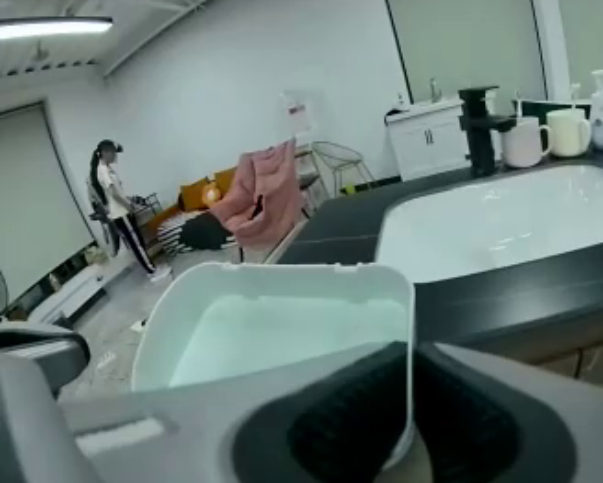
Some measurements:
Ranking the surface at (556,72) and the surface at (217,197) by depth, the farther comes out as the surface at (217,197).
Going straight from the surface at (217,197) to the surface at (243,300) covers three hundred seventy-three centimetres.
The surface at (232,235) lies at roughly three hundred fifteen centimetres from the camera.
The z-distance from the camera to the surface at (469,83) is two hundred twenty-two centimetres.
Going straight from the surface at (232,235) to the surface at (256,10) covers two hundred forty-eight centimetres.
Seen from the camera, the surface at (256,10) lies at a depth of two hundred sixty-four centimetres.
